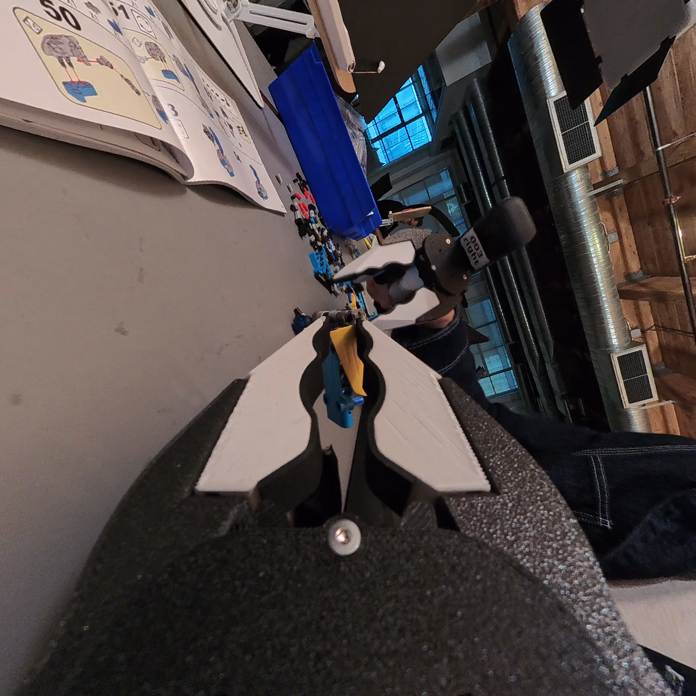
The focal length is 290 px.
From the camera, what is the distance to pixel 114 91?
12.5cm

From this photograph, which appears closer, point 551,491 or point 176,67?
point 551,491

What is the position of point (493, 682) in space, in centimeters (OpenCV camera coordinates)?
(1.9, 4.3, 3.7)

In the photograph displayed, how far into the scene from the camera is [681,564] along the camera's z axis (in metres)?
0.23

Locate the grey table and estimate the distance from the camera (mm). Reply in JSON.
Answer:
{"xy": [151, 301], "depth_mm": 133}

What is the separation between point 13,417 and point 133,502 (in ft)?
0.17

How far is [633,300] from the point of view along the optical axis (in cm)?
360.4

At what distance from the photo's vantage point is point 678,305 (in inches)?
124.50

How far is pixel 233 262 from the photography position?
0.688 feet

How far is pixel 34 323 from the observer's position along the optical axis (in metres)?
0.09

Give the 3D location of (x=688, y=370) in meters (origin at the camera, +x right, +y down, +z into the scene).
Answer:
(3.828, 0.254, 3.279)

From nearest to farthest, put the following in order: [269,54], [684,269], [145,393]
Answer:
1. [145,393]
2. [269,54]
3. [684,269]

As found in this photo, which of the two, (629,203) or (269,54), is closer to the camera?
(269,54)

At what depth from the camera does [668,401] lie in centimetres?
342.2

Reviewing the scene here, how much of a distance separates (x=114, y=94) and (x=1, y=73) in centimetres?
3.9

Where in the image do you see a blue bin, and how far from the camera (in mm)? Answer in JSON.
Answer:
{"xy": [324, 143], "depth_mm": 524}

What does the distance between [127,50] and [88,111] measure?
2.36 inches

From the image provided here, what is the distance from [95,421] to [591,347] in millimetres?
4605

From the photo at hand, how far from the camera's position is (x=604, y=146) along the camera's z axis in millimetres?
3300
